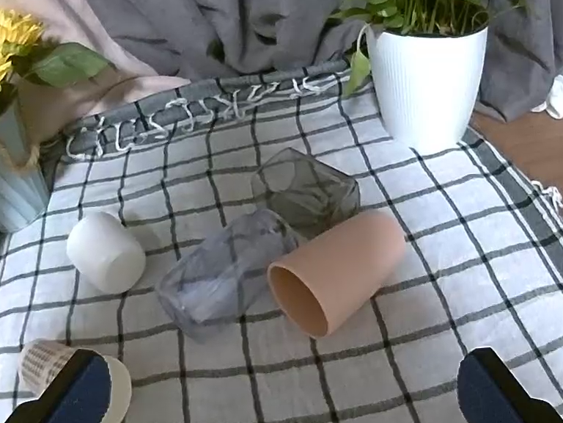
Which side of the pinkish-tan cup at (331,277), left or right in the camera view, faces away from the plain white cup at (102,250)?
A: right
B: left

A: right

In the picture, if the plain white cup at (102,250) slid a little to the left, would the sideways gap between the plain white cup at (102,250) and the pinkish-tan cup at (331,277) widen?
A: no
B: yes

B: yes

